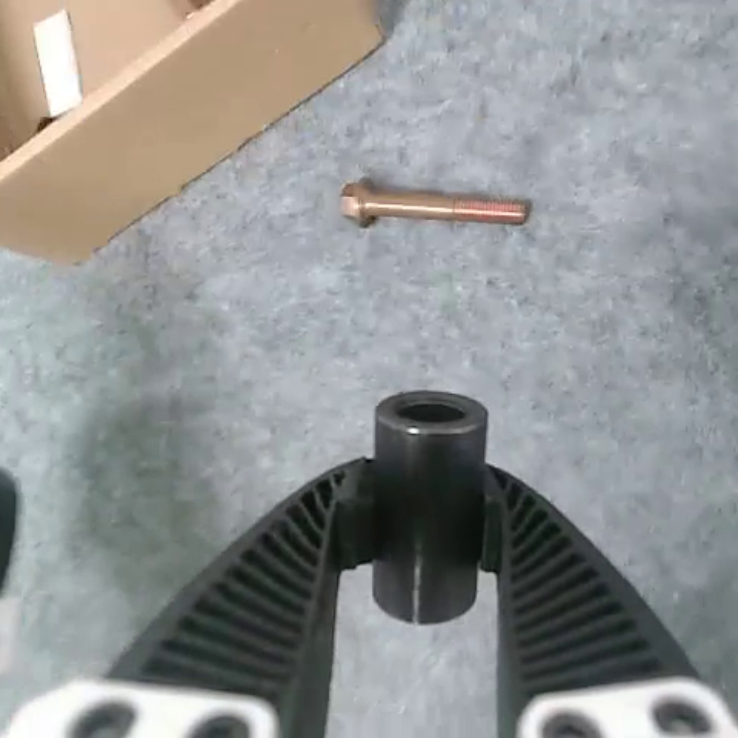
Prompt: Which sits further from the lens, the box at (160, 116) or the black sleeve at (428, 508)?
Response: The box.

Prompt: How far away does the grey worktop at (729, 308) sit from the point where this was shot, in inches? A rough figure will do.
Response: About 10 inches.

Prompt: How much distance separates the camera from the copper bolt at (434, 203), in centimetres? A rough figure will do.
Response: About 28 centimetres.

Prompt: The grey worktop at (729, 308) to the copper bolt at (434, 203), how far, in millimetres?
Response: About 122 millimetres.

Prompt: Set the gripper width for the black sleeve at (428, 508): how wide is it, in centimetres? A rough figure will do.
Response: About 2 centimetres.

